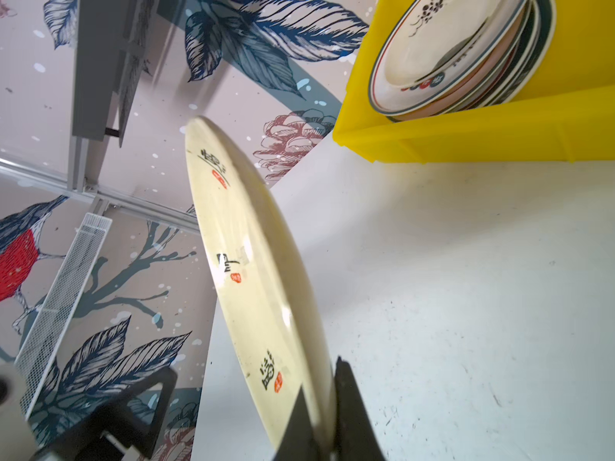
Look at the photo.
Question: Check: point [497, 32] nearer than 9 cm to camera?
Answer: nope

Question: Check: point [436, 313] nearer than 37 cm to camera?
Answer: yep

Question: Check: point [518, 170] nearer than 50 cm to camera?
Answer: yep

Question: Check: point [385, 347] nearer than 20 cm to camera?
Answer: nope

Question: Check: point [568, 426] nearer than 10 cm to camera?
Answer: nope

Question: Check: point [148, 195] nearer than 50 cm to camera?
Answer: nope

Question: Tell me the distance between the camera and point [603, 264]. I need it in cm. Round it.
Answer: I'd estimate 19 cm.

